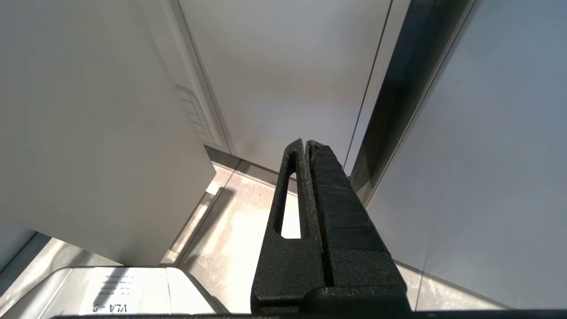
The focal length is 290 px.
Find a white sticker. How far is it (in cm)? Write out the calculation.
Pixel: (113, 295)
Opposite edges: (86, 291), (142, 291)
Size in the image = 142 − 86 = 56 px
True size ≈ 10.6 cm
Distance = focal length × true size ÷ size in the image = 290 × 10.6 ÷ 56 = 54.9 cm
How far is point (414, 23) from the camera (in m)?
0.31
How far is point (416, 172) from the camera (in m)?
0.40
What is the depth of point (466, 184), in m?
0.37
